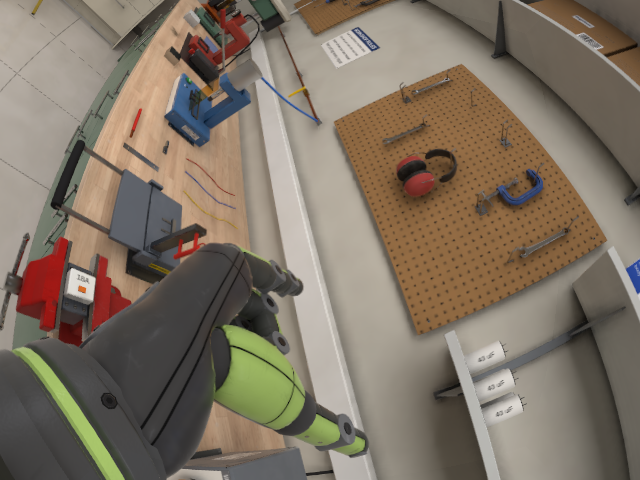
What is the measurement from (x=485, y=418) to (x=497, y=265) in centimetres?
42.5

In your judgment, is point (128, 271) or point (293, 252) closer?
point (128, 271)

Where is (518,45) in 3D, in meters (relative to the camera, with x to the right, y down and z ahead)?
(0.799, -0.783, 0.868)

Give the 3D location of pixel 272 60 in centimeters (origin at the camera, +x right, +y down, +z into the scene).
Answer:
(-31.5, -119.0, 176.7)

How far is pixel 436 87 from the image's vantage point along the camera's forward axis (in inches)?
41.27

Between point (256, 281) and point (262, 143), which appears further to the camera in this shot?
point (262, 143)

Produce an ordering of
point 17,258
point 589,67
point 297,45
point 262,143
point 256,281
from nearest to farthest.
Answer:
1. point 256,281
2. point 17,258
3. point 589,67
4. point 262,143
5. point 297,45

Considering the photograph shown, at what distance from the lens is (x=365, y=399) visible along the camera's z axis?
0.756m

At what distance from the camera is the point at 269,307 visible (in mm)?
178

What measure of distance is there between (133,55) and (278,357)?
209.0 centimetres

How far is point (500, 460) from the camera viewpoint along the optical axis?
1.736ft

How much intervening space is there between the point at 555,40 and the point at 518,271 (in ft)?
2.600

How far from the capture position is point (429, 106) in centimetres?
102.6

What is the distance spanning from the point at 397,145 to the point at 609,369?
0.964 meters

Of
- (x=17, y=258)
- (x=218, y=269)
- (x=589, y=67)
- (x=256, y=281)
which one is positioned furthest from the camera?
(x=589, y=67)

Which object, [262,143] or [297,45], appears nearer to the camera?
[262,143]

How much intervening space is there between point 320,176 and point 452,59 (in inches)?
32.03

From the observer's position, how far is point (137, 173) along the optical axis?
0.719 m

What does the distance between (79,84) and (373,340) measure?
2393 mm

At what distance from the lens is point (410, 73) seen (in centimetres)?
117.3

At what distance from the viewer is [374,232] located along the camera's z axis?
0.953 metres

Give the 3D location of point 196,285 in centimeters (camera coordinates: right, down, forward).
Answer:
(-4.3, 1.6, 9.9)

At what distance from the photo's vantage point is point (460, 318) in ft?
2.413
